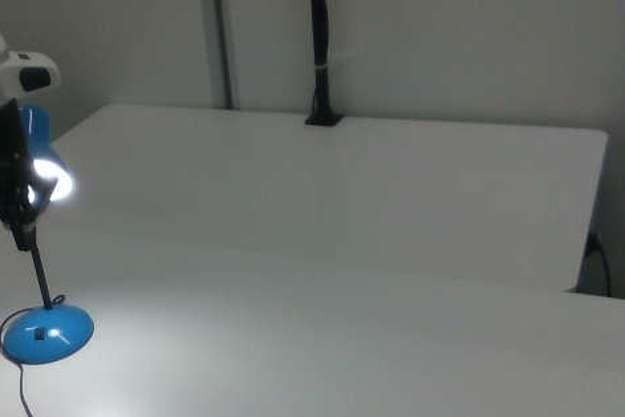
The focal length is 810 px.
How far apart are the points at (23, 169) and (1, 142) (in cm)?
3.9
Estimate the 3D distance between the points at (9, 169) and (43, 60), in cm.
12.3
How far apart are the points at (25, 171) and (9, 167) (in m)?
0.019
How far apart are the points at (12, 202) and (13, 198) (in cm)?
0.6
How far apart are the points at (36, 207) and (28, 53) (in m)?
0.167
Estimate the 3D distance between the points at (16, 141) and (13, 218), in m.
0.099
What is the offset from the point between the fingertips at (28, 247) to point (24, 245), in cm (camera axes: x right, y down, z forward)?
-0.1, -0.2, -1.5
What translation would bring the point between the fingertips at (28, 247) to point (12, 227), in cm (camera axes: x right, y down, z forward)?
-1.3, -2.2, -2.4
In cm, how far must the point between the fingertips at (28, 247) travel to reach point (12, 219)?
4.3
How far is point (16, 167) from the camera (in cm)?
88.2
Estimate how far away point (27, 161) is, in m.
0.889
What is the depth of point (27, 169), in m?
0.881
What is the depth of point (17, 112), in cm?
86.9
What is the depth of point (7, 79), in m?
0.827
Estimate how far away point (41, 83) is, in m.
0.849
